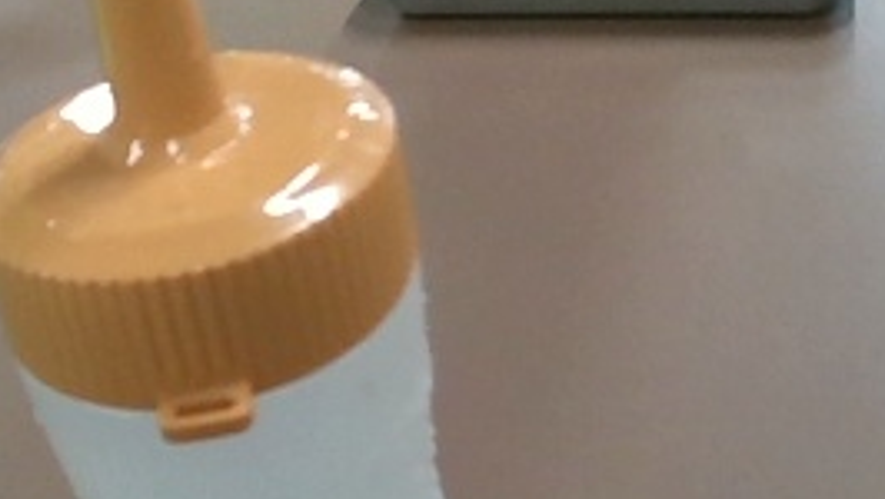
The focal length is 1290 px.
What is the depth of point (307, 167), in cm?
14.3
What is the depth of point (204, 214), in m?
0.138
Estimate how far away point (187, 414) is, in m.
0.141
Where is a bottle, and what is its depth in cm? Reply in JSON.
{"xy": [197, 227], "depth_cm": 13.7}
